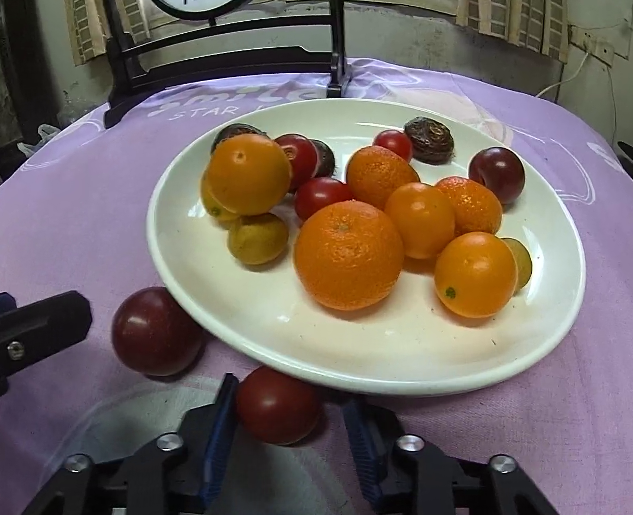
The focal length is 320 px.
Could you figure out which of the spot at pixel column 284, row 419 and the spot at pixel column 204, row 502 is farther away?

The spot at pixel column 284, row 419

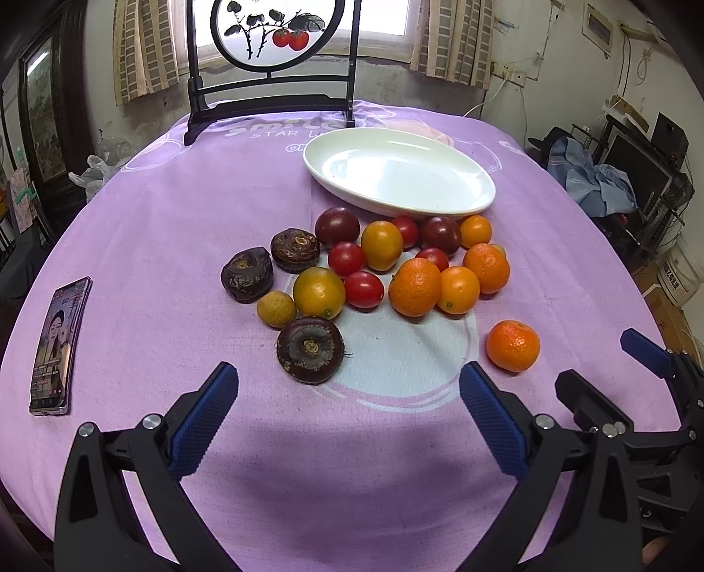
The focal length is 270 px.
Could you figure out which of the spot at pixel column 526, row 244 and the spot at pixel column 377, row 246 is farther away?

The spot at pixel column 526, row 244

